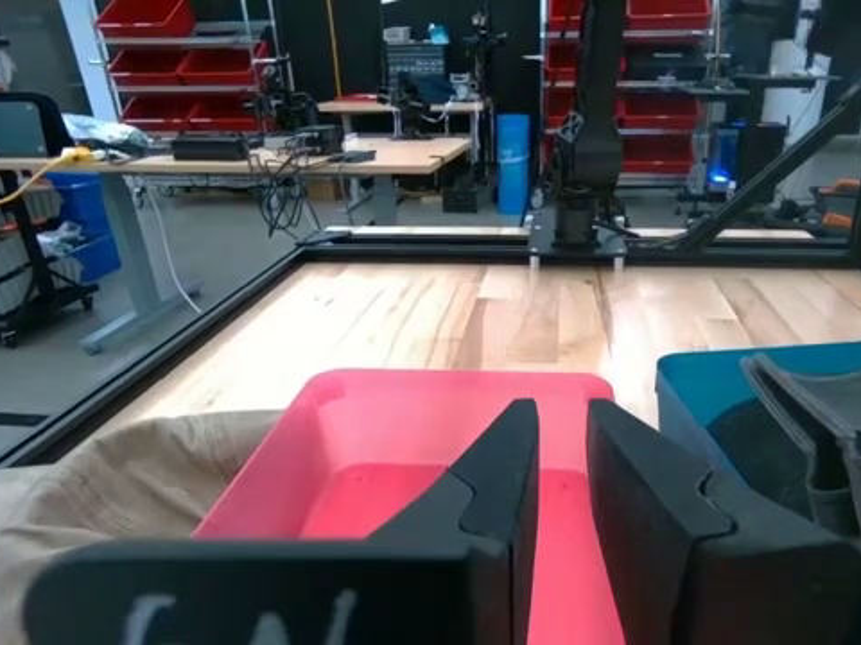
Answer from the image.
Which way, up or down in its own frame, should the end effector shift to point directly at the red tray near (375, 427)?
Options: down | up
down
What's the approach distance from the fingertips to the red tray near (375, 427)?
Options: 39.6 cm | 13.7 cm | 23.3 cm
23.3 cm
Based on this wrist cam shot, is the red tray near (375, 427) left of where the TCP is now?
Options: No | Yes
Yes
